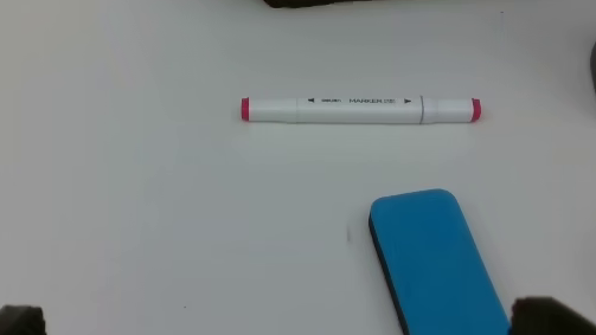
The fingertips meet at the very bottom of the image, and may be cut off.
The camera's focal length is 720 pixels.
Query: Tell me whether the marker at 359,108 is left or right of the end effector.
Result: Going by the photo, right.
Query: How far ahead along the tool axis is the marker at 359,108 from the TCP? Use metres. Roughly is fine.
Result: Estimated 0.32 metres.
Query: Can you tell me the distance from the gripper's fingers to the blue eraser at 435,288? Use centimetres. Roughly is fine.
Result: Close to 27 centimetres.
